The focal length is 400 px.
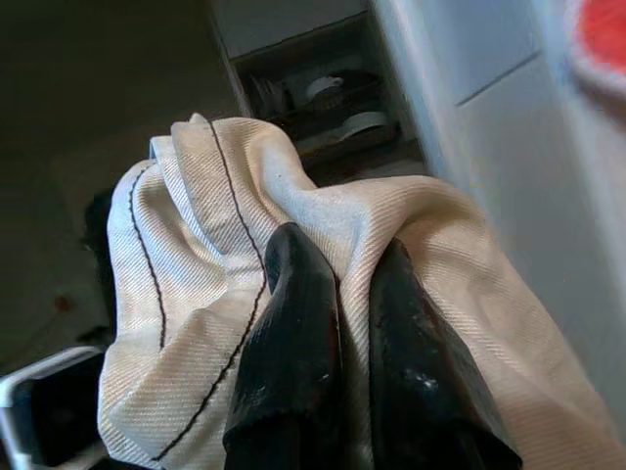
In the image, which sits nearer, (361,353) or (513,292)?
(361,353)

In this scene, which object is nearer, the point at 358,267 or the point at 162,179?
the point at 358,267

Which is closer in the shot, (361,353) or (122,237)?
(361,353)

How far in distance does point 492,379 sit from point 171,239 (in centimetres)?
9.3

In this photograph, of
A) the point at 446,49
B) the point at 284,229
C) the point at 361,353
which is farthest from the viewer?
the point at 446,49

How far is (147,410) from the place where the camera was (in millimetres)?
71

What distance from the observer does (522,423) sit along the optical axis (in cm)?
7.0

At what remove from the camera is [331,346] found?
0.061m

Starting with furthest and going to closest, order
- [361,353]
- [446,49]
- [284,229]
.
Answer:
1. [446,49]
2. [284,229]
3. [361,353]

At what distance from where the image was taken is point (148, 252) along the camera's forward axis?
0.121m

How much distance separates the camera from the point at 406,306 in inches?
2.57

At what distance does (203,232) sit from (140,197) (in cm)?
2.5

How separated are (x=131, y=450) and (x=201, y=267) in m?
0.052

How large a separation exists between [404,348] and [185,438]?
4.4cm

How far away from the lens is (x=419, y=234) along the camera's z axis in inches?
4.00

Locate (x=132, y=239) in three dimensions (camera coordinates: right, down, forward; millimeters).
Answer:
(-57, 3, 124)

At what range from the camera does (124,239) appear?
0.125 metres

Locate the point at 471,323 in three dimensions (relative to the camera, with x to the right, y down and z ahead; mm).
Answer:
(37, 22, 92)

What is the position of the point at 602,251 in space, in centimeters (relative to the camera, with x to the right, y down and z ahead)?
(18.8, 1.4, 25.4)

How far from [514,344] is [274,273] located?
61mm

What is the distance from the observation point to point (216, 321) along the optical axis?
0.293ft

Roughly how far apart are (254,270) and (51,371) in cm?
13.4

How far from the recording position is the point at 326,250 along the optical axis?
9.0 cm
